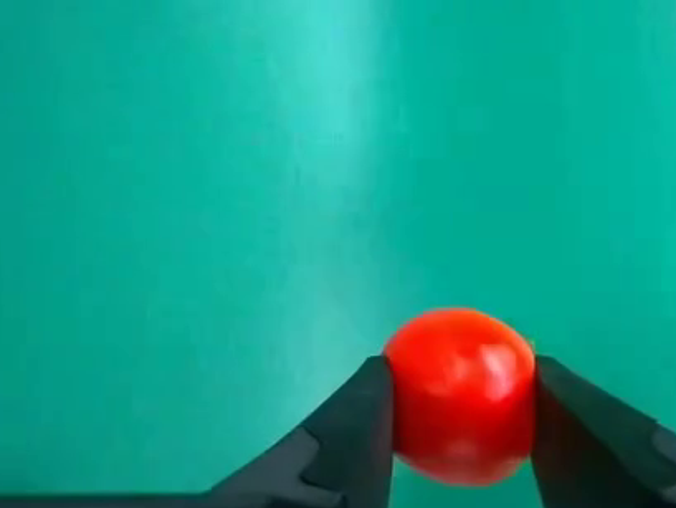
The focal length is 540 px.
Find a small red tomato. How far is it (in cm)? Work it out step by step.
Location: (458, 354)
Edges: (459, 308), (459, 484)
Apparent span = 484 - 308 = 176 px
Real span ~ 3.3 cm
Distance from the camera = focal length * real span / apparent span = 540 * 3.3 / 176 = 10.1 cm
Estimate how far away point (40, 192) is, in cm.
18.5
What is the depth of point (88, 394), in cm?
16.3
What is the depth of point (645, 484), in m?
0.06
